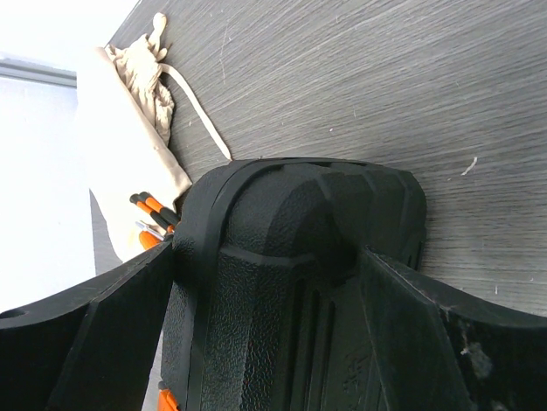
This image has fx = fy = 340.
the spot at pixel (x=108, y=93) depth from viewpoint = 44.9 cm
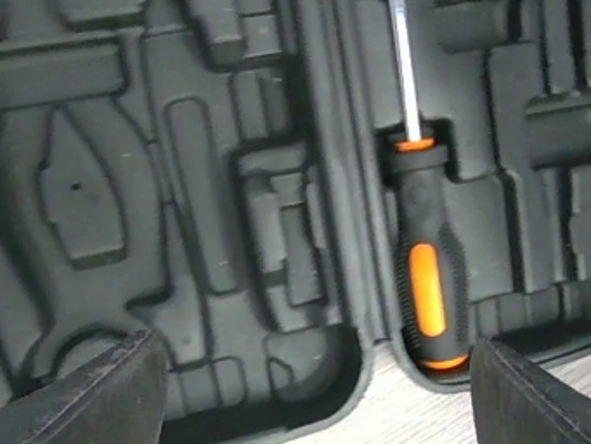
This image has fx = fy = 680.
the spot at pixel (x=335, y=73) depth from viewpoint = 26.7 cm
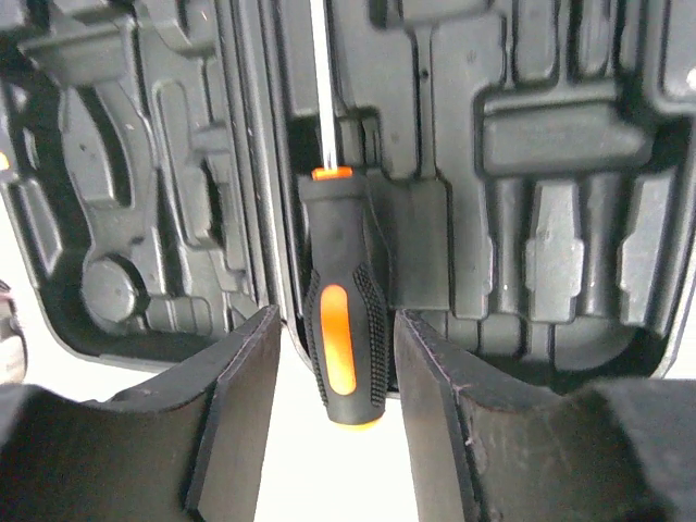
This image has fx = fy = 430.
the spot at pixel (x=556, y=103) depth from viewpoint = 14.8 cm
